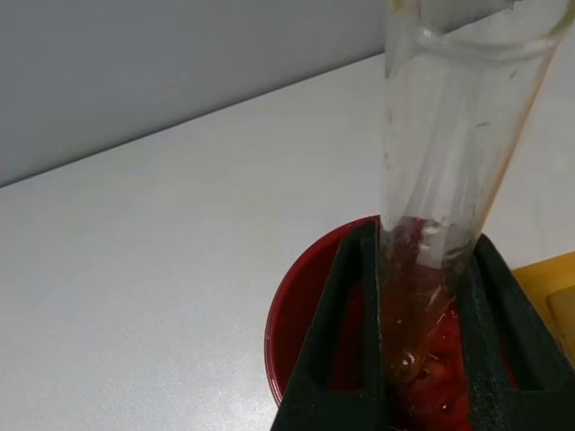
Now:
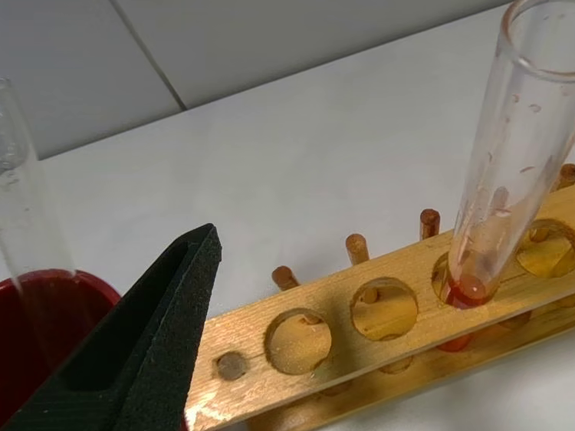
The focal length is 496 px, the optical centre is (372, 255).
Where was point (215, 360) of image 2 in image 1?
out of view
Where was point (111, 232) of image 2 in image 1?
[343, 175]
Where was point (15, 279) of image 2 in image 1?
[354, 225]
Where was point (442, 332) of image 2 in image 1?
out of view
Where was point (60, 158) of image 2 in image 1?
[277, 95]
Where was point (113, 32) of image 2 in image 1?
out of view
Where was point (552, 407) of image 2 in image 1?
out of view
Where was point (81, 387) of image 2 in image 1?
on the gripper
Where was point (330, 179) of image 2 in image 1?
out of view
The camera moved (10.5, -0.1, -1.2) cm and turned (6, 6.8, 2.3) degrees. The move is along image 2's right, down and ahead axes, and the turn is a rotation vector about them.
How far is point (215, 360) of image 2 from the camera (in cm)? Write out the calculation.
In image 1: out of view, so can't triangulate
Depth ≈ 16.2 cm
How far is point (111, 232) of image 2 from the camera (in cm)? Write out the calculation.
In image 1: (343, 175)
Lens distortion: small
With the camera's turn undone = (343, 175) rotated by (-6, -6.8, -2.3) degrees = (282, 229)
Disparity in x = 282 − 111 = 171 px
Pixels from centre = 282 − 372 = -90 px
Depth = (focal length × move right − pixels from centre × move ahead) ÷ disparity = (496 × 10.5 − (-90) × (-1.2)) ÷ 171 = (5208 − 108) ÷ 171 = 5100 ÷ 171 = 29.8 cm
